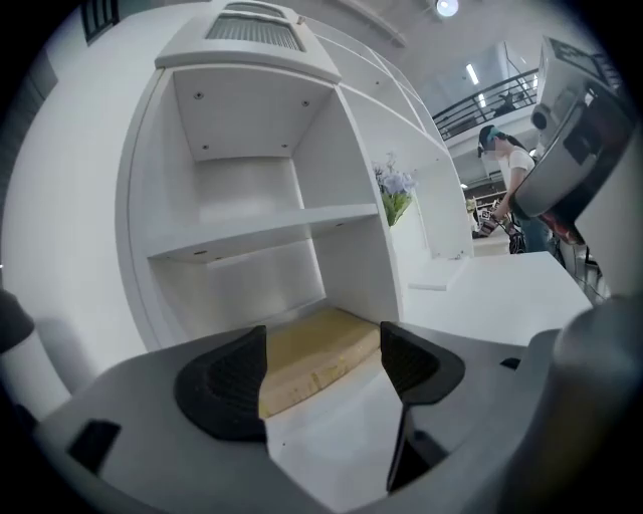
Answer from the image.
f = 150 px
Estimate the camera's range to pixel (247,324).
The depth is 0.320 metres.
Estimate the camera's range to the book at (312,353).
The depth is 0.211 metres.
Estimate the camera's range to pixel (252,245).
The depth is 0.215 metres.
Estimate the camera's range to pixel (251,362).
The depth is 0.062 metres.
